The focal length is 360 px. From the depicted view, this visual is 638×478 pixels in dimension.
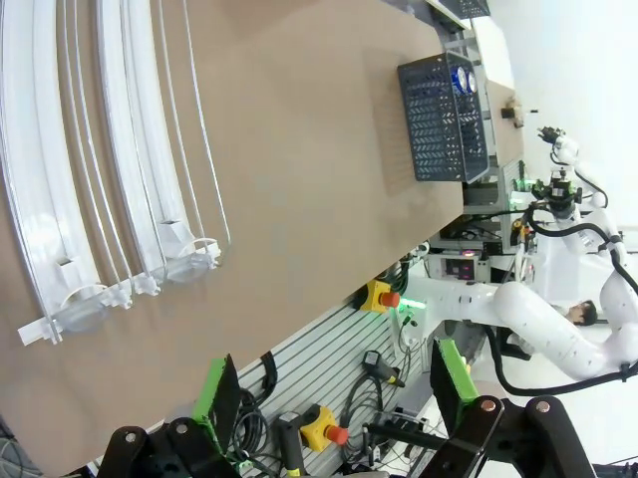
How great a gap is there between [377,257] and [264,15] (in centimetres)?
48.2

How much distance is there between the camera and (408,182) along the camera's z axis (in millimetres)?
797

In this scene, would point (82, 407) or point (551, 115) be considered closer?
point (82, 407)

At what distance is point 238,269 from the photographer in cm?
44.9

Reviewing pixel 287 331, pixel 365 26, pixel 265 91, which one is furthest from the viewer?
pixel 365 26

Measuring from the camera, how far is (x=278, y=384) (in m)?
0.707

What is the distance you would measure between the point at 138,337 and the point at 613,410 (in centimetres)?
371.1

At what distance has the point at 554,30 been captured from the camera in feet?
9.825

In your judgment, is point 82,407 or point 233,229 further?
point 233,229

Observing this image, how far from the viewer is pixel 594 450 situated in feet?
6.792

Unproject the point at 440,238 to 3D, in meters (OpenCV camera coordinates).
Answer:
(0.945, -0.160, 2.893)

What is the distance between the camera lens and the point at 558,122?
3.451 m

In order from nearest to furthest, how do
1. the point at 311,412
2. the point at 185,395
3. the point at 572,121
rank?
the point at 185,395 → the point at 311,412 → the point at 572,121

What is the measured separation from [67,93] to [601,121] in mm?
4635

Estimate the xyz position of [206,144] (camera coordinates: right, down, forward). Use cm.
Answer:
(-14.2, -13.4, 39.7)

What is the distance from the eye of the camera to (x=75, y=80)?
0.866 feet

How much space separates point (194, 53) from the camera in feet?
1.212

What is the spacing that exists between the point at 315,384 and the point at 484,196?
245.1cm

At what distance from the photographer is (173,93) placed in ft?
1.171

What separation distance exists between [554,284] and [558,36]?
9.742 ft

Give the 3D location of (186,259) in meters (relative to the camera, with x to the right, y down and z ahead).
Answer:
(-0.149, 0.002, 0.365)

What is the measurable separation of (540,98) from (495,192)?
6.565ft

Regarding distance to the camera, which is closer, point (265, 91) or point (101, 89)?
point (101, 89)
